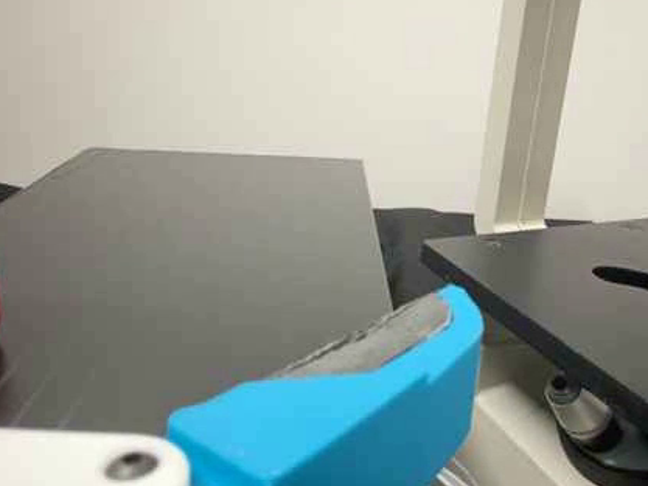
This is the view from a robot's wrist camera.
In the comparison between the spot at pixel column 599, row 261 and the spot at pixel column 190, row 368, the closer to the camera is the spot at pixel column 190, row 368.
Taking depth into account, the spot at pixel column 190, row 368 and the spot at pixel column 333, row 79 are 696 mm apart.
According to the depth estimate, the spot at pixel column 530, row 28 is 352 mm from the camera.
